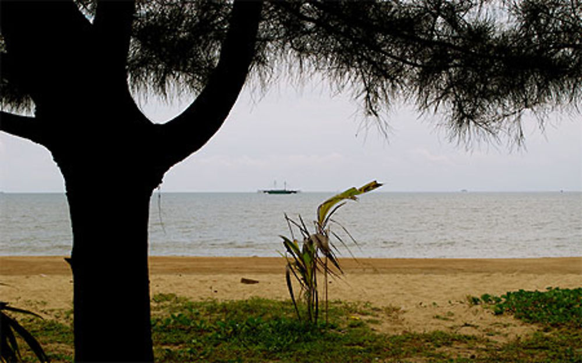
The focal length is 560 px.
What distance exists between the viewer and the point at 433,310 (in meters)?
6.07

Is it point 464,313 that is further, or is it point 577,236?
point 577,236

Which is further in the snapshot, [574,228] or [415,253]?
[574,228]

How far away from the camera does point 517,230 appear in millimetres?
30531

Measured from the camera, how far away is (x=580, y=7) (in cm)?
306

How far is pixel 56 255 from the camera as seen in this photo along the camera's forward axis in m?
18.3

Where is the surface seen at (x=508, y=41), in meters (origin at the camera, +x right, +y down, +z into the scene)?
(1.22, -0.79, 3.12)

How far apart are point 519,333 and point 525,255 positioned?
1526 centimetres

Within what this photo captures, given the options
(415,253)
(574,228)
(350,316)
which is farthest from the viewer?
(574,228)

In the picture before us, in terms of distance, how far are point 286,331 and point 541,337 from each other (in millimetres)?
2134

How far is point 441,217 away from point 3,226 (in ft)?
103

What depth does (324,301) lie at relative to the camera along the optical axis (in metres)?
6.80

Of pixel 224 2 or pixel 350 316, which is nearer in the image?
pixel 224 2

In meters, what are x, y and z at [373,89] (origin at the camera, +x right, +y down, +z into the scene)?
(0.50, -0.56, 3.38)

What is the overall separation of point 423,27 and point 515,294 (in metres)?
4.19

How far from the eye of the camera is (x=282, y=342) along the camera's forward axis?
4449 millimetres

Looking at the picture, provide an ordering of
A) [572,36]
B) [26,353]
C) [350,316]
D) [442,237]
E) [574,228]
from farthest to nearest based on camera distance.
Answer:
[574,228] > [442,237] > [350,316] > [26,353] > [572,36]

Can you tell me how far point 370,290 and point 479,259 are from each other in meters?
8.26

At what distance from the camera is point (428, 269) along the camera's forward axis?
11.5 meters

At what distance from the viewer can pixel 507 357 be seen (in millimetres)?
4086

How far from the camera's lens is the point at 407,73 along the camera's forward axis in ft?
10.8

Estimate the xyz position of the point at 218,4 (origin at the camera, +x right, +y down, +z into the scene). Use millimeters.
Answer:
(-397, -972, 3053)

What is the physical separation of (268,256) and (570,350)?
500 inches
